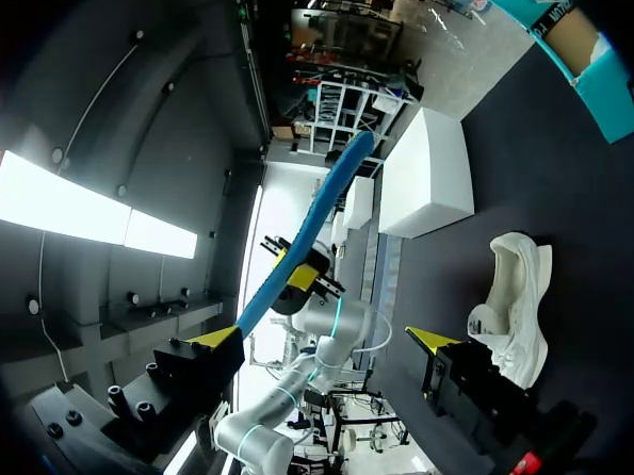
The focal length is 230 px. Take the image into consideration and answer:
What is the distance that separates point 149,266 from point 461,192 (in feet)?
11.25

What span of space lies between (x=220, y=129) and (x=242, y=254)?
2.74m

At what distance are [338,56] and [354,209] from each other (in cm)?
277.3

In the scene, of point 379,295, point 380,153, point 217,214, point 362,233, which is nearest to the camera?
point 379,295

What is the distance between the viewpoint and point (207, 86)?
2814 millimetres

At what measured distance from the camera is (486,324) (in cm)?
24.2

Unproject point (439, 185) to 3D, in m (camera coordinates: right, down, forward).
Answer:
(0.283, -0.124, 0.456)

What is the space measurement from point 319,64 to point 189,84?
6.377ft

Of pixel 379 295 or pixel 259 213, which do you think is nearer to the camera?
pixel 379 295

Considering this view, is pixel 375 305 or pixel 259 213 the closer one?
pixel 375 305

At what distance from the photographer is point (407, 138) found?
0.61m

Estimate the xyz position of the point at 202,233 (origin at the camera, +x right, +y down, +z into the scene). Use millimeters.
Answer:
(-2354, -100, 4206)

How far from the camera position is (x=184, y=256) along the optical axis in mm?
2120

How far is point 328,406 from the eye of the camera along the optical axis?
169.6 centimetres

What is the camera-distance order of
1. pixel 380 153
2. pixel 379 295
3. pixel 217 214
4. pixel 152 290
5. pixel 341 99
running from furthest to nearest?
pixel 217 214 → pixel 380 153 → pixel 341 99 → pixel 152 290 → pixel 379 295

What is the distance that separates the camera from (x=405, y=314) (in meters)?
0.76

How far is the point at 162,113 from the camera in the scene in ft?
6.83

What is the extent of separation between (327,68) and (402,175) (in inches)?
118.95

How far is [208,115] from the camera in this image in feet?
10.66

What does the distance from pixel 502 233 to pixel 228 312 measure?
5.18m

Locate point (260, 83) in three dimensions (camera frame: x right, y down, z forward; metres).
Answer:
(-1.074, -2.900, 3.387)

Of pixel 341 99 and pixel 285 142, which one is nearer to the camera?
pixel 341 99

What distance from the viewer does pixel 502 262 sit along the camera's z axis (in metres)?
0.27
